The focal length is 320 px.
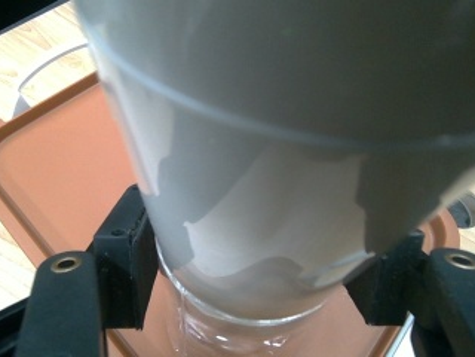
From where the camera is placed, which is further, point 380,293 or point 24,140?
point 24,140

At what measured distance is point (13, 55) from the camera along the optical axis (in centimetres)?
37.6

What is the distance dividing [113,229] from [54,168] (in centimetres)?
15.0

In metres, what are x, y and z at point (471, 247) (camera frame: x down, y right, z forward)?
(0.058, 0.195, 0.285)

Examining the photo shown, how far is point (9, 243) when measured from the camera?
0.829 feet

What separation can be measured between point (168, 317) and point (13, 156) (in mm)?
145

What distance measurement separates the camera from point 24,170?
0.628 feet

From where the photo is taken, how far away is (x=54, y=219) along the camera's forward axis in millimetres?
176

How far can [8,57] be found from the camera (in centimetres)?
37.4

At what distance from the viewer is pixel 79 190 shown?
188 millimetres

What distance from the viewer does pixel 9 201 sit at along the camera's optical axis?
0.18 m

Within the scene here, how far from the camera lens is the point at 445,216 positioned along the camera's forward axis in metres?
0.18

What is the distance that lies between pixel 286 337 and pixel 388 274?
0.08 meters

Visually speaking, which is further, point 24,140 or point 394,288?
point 24,140

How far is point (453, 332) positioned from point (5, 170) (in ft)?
0.74

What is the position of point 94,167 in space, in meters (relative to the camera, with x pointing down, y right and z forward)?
(-0.007, -0.091, 0.197)

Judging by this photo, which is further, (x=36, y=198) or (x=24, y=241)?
(x=36, y=198)
